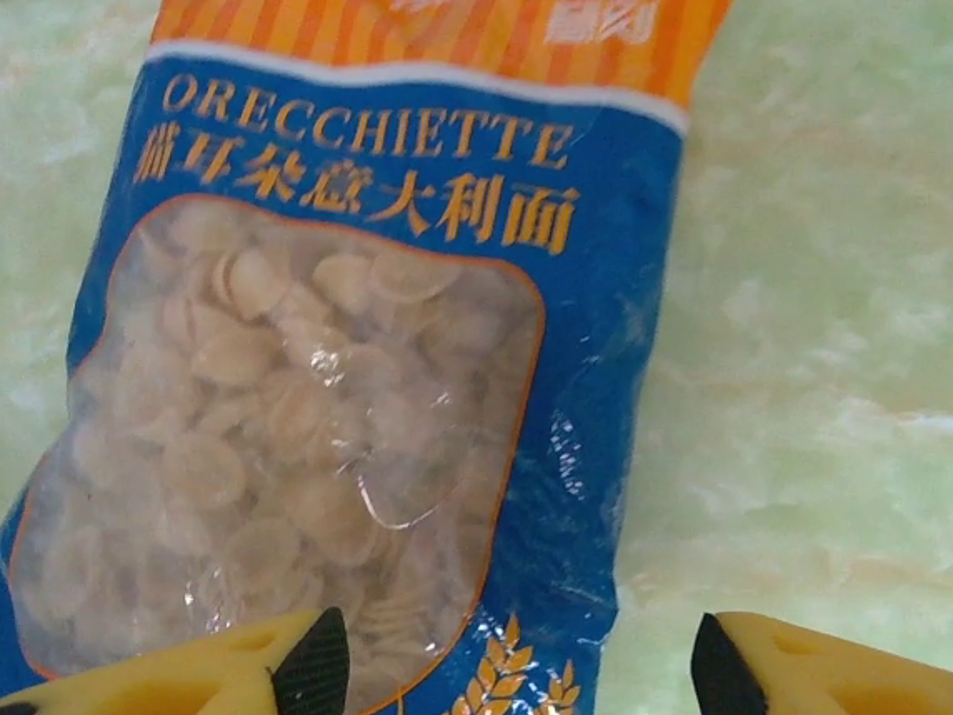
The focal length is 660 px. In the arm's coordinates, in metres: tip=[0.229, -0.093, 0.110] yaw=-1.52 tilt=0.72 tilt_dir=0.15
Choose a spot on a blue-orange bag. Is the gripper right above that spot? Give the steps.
Blue-orange bag: at (365, 402)
Spot straight below the gripper: (545, 578)
Offset right in the picture ≈ -0.043 m
Offset up in the picture ≈ 0.041 m
Picture right, in the arm's axes = (cos(yaw), sin(yaw)) = (cos(-1.52), sin(-1.52)) = (0.051, -0.999)
Picture up, in the arm's axes = (-sin(yaw), cos(yaw)) = (0.999, 0.051)
Move = offset right · picture right + offset up · picture up = -0.043 · (0.051, -0.999) + 0.041 · (0.999, 0.051) = (0.039, 0.045) m
Goal = tip + move = (0.229, -0.093) + (0.039, 0.045) = (0.268, -0.048) m
Length of the move = √(0.039² + 0.045²) = 0.060 m
Lined up (within 0.02 m)? 0.060 ≥ 0.02, so no
